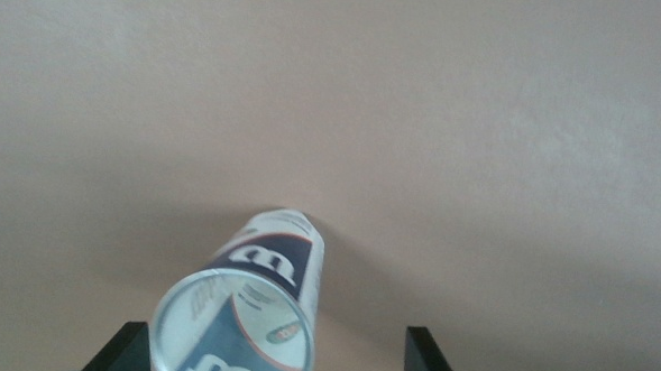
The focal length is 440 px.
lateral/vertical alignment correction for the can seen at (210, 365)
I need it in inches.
Left 1.6 inches / down 1.6 inches

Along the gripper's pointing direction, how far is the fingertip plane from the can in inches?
2.6 inches

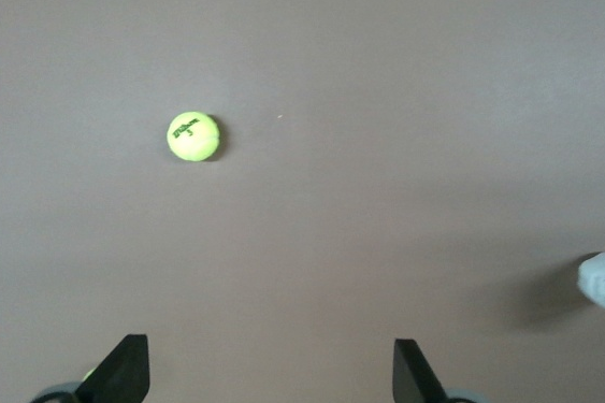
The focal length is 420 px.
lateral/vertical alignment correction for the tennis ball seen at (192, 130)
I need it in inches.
Left 5.1 inches / up 5.0 inches

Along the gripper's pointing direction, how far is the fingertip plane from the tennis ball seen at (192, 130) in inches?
15.8 inches

